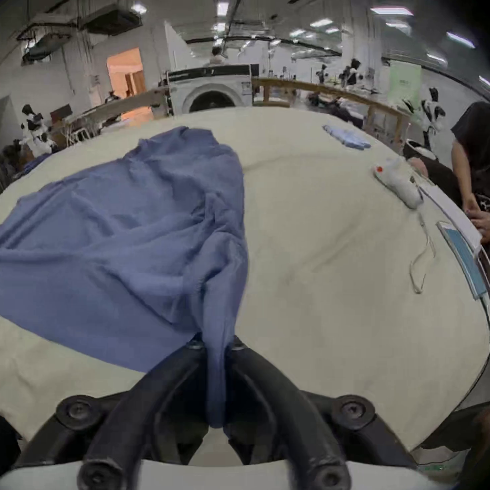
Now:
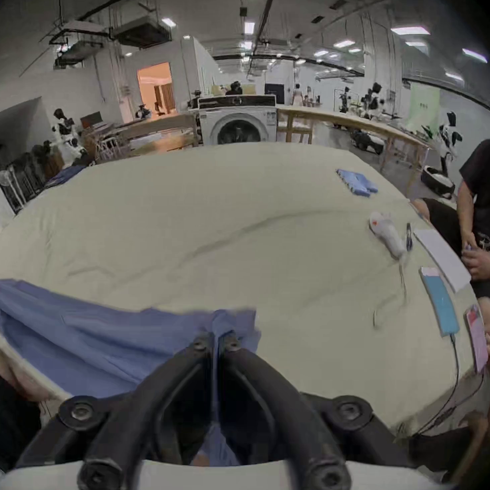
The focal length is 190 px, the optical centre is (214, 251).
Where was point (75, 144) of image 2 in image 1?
[45, 139]
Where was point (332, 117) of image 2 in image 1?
[310, 85]
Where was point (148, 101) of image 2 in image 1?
[118, 89]
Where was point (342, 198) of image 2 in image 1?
[335, 149]
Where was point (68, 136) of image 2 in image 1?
[37, 132]
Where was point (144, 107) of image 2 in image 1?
[114, 94]
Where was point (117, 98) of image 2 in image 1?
[87, 88]
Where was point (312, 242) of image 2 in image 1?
[312, 188]
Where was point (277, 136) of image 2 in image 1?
[253, 106]
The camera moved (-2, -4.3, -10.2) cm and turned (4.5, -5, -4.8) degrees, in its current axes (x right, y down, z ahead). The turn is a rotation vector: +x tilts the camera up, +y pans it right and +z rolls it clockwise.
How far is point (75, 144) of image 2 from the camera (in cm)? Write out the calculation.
Match in image 1: (45, 139)
Lens distortion: too large to triangulate
Estimated depth ~ 271.6 cm
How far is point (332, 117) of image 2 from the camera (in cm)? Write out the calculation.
Match in image 1: (310, 85)
Lens distortion: too large to triangulate
Estimated depth ~ 104.2 cm
